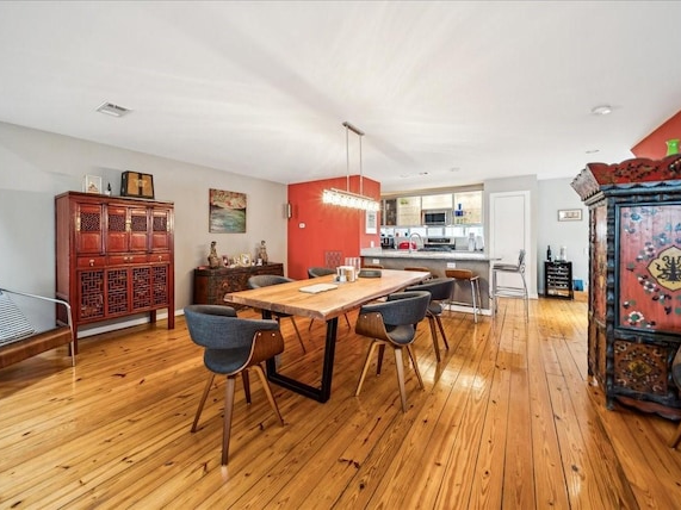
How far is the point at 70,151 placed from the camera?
11.8ft

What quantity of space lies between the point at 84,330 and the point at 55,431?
88.9 inches

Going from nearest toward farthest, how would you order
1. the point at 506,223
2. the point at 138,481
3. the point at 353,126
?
the point at 138,481
the point at 353,126
the point at 506,223

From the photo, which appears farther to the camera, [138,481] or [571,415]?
[571,415]

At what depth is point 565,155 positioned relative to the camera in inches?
187

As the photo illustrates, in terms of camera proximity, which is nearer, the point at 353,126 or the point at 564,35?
the point at 564,35

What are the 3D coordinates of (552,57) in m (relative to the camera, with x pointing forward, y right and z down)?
(2.17, 1.42, -1.33)

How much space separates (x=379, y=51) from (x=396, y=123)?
1315 mm

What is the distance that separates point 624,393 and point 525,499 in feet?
4.32

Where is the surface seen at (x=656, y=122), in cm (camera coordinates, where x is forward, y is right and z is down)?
(337, 325, -137)

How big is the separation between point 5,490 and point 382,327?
2.19m

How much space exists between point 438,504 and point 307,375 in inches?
60.1

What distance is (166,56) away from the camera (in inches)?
81.0

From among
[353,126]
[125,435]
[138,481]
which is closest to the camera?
[138,481]

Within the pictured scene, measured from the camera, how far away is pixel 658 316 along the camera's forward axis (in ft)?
7.02

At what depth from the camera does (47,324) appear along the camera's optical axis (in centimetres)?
354

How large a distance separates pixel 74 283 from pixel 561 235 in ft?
26.7

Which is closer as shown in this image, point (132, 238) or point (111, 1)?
point (111, 1)

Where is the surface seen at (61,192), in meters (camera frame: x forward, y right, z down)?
(3.55, -3.29, -0.74)

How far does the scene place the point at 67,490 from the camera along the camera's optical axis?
1.48 meters

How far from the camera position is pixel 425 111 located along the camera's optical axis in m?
3.04

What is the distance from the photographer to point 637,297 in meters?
2.19

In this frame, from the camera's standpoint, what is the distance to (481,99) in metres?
2.79
